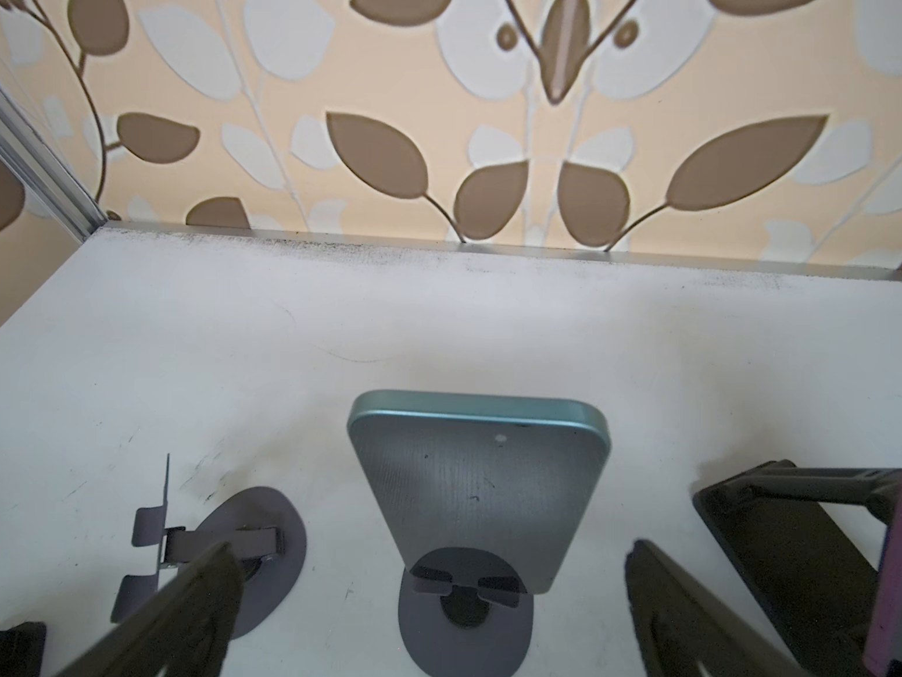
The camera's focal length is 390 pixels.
<question>Between the small grey phone stand at (465, 629) and the teal phone at (478, 489), which object is the farther one from the gripper's fingertips?</question>
<answer>the small grey phone stand</answer>
<question>The black stand at (767, 531) doesn't move. Which way, right or left, does the small grey phone stand at (465, 629) need to travel in the image to reach it?</question>
<answer>right</answer>
<question>Along the camera's depth axis, is the black stand at (767, 531) farther or closer than the teal phone at (478, 489)?</question>
<answer>farther</answer>
